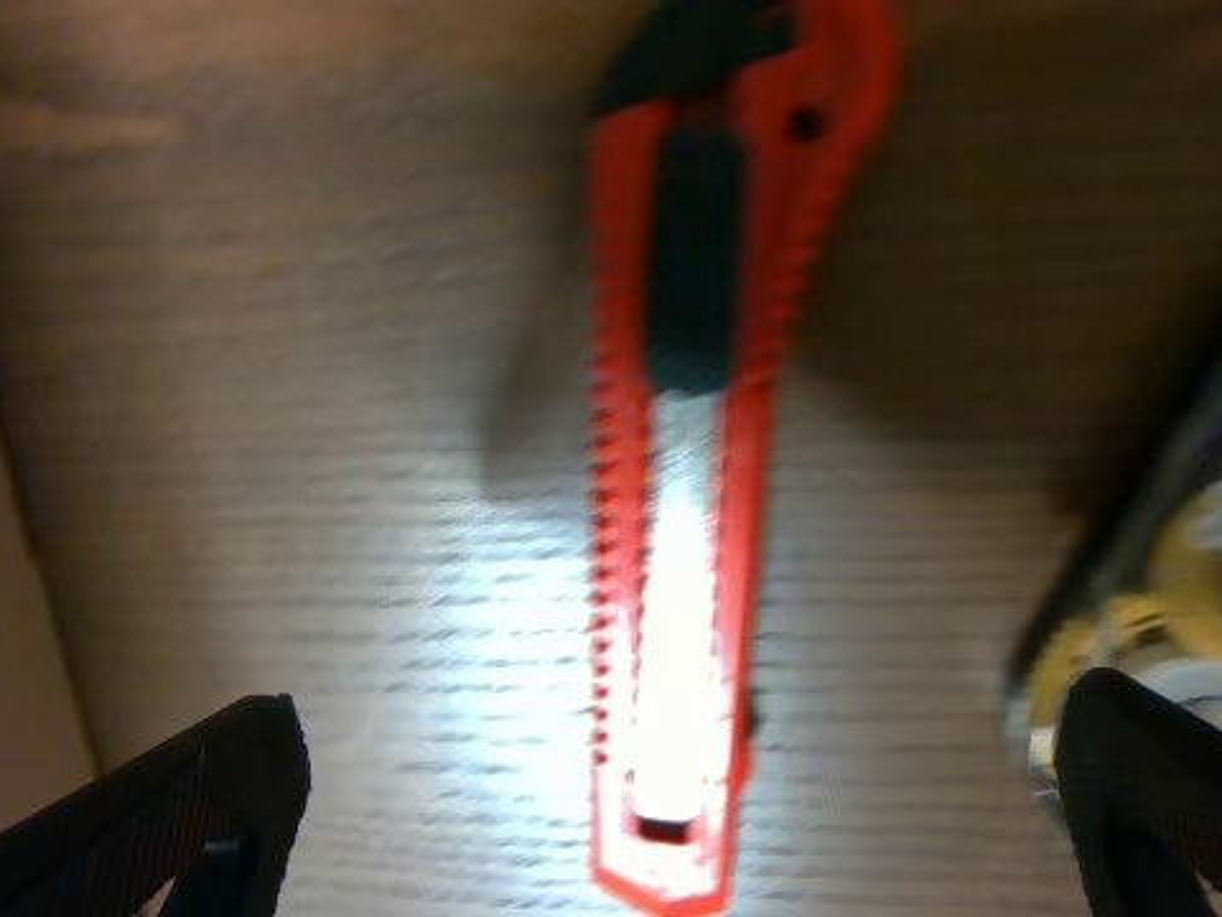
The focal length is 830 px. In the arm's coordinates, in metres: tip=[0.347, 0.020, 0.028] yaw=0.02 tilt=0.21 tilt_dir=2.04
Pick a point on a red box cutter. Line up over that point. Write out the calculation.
Red box cutter: pixel (698, 459)
Spot straight below the gripper: (673, 624)
Offset right in the picture ≈ 0.004 m
Offset up in the picture ≈ 0.027 m
Picture right, in the arm's axes = (cos(yaw), sin(yaw)) = (cos(0.02), sin(0.02)) = (1.000, 0.020)
Picture up, in the arm's axes = (-sin(yaw), cos(yaw)) = (-0.020, 1.000)
Move = offset right × picture right + offset up × picture up = 0.004 × (1.000, 0.020) + 0.027 × (-0.020, 1.000) = (0.003, 0.027) m
Goal = tip + move = (0.347, 0.020) + (0.003, 0.027) = (0.350, 0.047) m
Distance to move = √(0.003² + 0.027²) = 0.027 m
Already lined up (within 0.02 m)? 0.027 ≥ 0.02, so no
